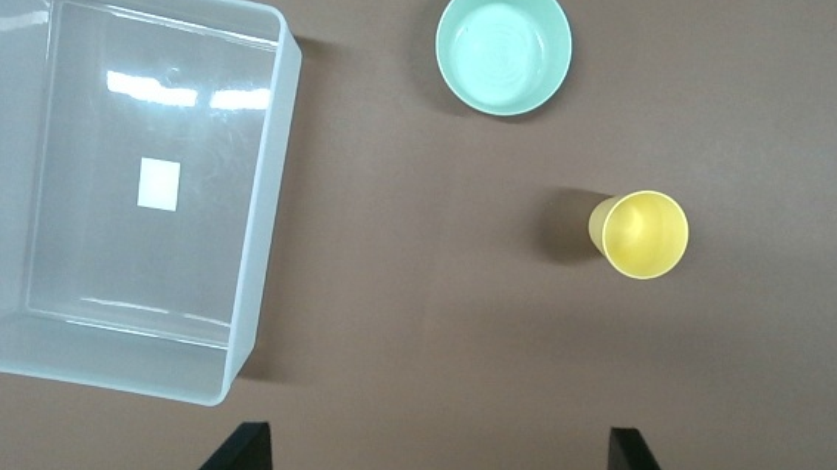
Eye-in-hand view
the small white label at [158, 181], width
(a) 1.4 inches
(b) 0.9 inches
(a) 1.4 inches
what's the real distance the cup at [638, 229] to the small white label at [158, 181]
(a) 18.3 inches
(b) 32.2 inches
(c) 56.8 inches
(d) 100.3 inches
(a) 18.3 inches
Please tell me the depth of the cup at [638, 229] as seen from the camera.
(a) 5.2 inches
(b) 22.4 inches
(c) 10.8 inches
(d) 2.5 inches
(b) 22.4 inches
